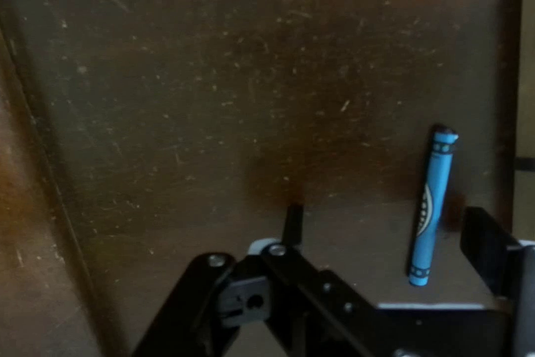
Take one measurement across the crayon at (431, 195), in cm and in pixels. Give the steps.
Real span ≈ 7.7 cm
Opposite edges: (413, 285), (446, 127)
Span in pixels = sqrt((446 - 413)^2 + (285 - 127)^2) = 161 px
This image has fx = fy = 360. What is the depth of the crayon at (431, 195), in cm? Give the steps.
Depth = focal length * real span / span in pixels = 360 * 7.7 / 161 = 17.2 cm
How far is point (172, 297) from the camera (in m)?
0.096
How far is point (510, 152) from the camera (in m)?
0.159
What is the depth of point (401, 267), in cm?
17.5
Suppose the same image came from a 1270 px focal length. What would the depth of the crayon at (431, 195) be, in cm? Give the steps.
Depth = focal length * real span / span in pixels = 1270 * 7.7 / 161 = 60.7 cm
